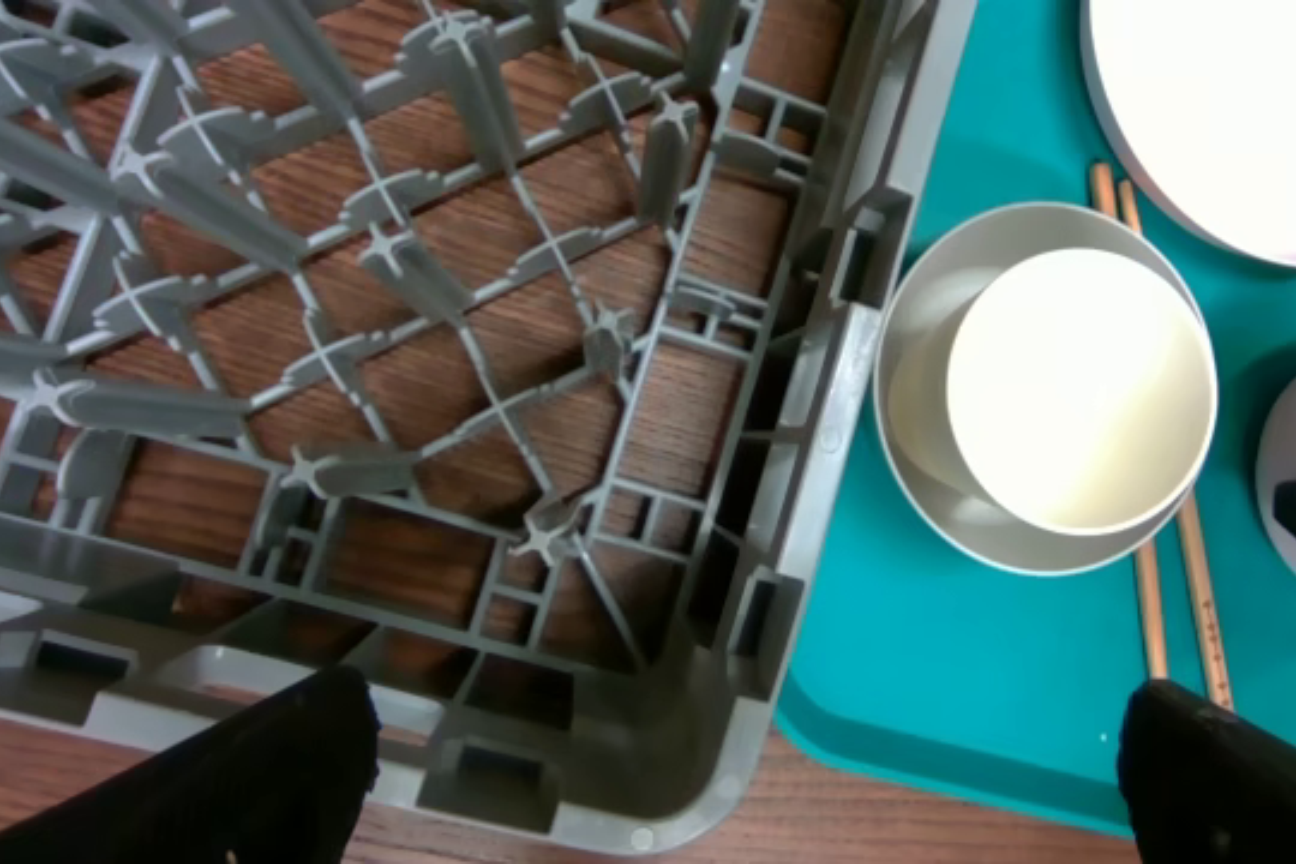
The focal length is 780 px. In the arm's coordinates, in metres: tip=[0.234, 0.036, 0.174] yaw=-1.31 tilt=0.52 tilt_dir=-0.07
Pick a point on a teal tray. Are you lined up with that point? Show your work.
Teal tray: pixel (966, 675)
Spot straight below the gripper: (655, 550)
Gap right in the picture ≈ 0.117 m
Gap up in the picture ≈ -0.049 m
Picture right, in the arm's axes = (cos(yaw), sin(yaw)) = (cos(-1.31), sin(-1.31)) = (0.258, -0.966)
Picture up, in the arm's axes = (-sin(yaw), cos(yaw)) = (0.966, 0.258)
Move = gap right · picture right + gap up · picture up = 0.117 · (0.258, -0.966) + (-0.049) · (0.966, 0.258) = (-0.017, -0.126) m
Target = tip + move = (0.234, 0.036) + (-0.017, -0.126) = (0.217, -0.090) m
Length of the move = √((-0.017)² + (-0.126)²) = 0.127 m
Lined up (within 0.02 m)? 0.127 ≥ 0.02, so no
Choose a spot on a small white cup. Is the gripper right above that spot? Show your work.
Small white cup: pixel (1050, 409)
Spot straight below the gripper: (655, 550)
Gap right in the picture ≈ 0.099 m
Gap up in the picture ≈ 0.045 m
Picture right, in the arm's axes = (cos(yaw), sin(yaw)) = (cos(-1.31), sin(-1.31)) = (0.258, -0.966)
Picture up, in the arm's axes = (-sin(yaw), cos(yaw)) = (0.966, 0.258)
Move = gap right · picture right + gap up · picture up = 0.099 · (0.258, -0.966) + 0.045 · (0.966, 0.258) = (0.069, -0.084) m
Target = tip + move = (0.234, 0.036) + (0.069, -0.084) = (0.303, -0.048) m
Length of the move = √(0.069² + (-0.084)²) = 0.109 m
Lined up (within 0.02 m)? 0.109 ≥ 0.02, so no
